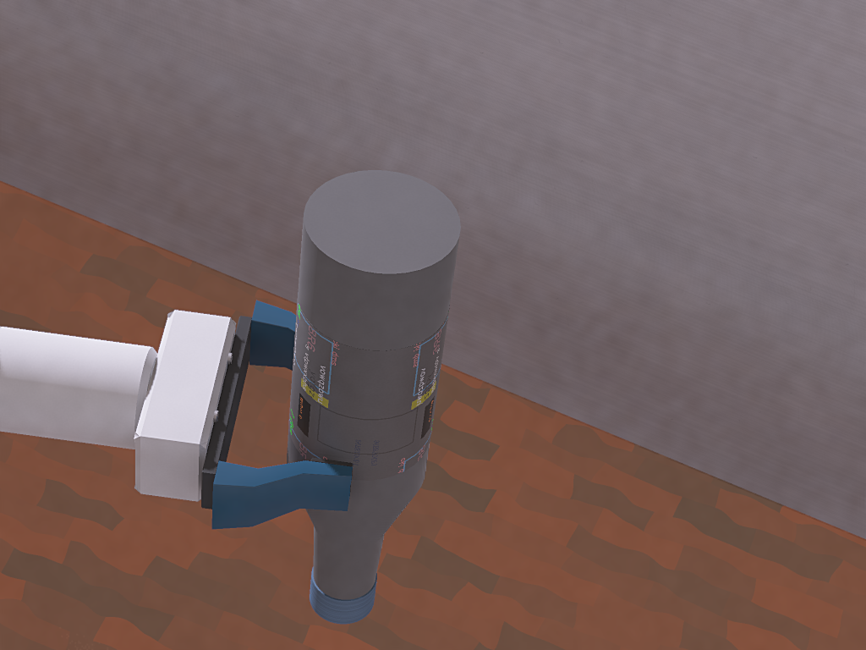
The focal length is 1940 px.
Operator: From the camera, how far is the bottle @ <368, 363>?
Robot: Approx. 74.9 centimeters
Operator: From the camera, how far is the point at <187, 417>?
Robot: Approx. 78.9 centimeters
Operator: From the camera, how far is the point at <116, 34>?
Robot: Approx. 128.0 centimeters
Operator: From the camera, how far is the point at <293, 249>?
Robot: Approx. 142.2 centimeters
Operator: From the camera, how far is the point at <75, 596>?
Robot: Approx. 107.6 centimeters
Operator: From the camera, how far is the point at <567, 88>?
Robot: Approx. 111.7 centimeters
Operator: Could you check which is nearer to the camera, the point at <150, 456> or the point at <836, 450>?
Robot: The point at <150, 456>
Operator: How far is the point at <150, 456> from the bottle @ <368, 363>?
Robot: Approx. 10.4 centimeters
